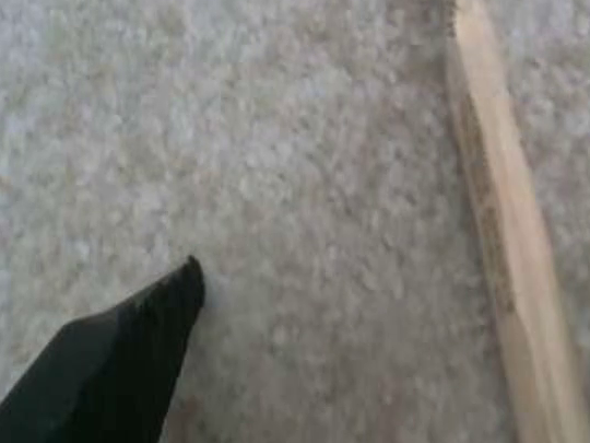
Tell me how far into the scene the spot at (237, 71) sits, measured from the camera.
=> ~13.6 cm
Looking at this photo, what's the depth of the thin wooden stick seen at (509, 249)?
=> ~9.9 cm
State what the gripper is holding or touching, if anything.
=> Nothing that can be seen.
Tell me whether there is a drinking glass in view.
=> No, there is no drinking glass in view.
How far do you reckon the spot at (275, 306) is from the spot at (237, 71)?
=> ~4.9 cm
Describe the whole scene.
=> A light brown wooden stick or strip, with darker markings along one side, lies on a speckled beige-grey surface that looks like carpet. It runs down the right side of the photo, while a dark, pointed gripper finger reaches in from the lower left. The image is somewhat blurry.
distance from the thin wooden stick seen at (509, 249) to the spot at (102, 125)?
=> ~9.6 cm
